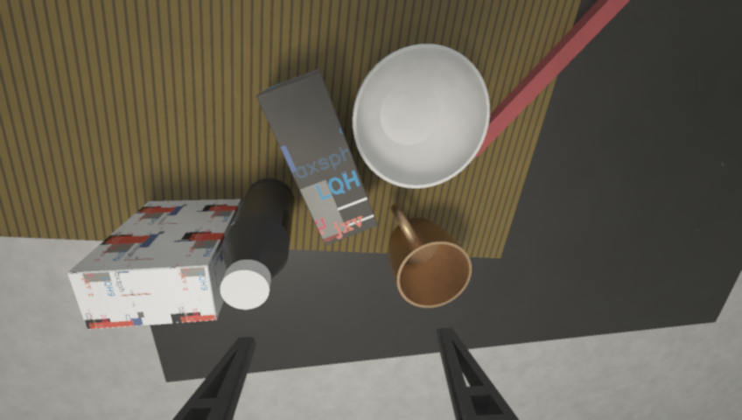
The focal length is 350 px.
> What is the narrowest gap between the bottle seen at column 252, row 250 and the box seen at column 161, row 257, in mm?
Approx. 5 millimeters
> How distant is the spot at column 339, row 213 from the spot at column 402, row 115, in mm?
Approx. 126 millimeters
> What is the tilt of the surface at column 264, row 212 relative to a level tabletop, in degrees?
Approx. 90 deg
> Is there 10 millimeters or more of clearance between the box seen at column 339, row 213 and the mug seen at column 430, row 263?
Yep
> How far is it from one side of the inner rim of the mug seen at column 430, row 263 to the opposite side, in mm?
Approx. 73 millimeters
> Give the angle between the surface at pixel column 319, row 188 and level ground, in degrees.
Approx. 0 deg
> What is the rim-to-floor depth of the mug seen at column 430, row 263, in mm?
Approx. 71 millimeters
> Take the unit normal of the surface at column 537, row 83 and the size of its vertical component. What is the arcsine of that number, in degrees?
Approx. 89 deg
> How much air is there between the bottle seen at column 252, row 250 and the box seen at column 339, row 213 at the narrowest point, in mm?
Approx. 21 millimeters
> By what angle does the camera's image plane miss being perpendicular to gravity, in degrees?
Approx. 25 deg
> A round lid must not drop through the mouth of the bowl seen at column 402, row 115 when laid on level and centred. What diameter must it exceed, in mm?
Approx. 121 millimeters
